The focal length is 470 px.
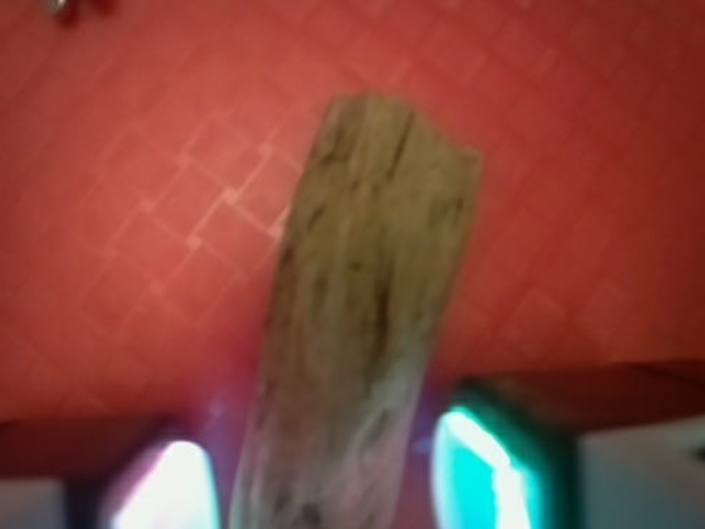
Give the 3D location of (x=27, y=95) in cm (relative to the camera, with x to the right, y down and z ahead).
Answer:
(-4.6, -2.4, 6.1)

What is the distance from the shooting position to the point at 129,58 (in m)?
0.064

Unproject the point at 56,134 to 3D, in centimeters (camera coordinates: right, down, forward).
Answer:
(-4.1, -1.8, 6.2)

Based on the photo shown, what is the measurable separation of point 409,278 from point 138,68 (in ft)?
0.157

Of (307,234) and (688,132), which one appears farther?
(688,132)

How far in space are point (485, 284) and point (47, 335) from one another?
6.3 centimetres

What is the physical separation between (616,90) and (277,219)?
58mm

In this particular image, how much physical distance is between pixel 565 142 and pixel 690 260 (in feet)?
0.094

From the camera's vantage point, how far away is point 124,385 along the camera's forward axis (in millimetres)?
62

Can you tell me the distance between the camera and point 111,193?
0.063 m

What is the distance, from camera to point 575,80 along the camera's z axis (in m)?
0.074

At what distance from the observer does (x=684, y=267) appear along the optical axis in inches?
2.97

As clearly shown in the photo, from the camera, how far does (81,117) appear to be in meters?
0.062

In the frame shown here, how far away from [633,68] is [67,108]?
8.7cm

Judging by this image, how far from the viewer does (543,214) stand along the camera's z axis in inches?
2.84

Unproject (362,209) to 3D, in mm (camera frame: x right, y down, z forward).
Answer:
(1, -6, 55)

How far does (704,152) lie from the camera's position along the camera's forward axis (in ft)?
0.254

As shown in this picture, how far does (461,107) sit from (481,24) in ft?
0.045

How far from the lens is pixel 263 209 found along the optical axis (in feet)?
0.216
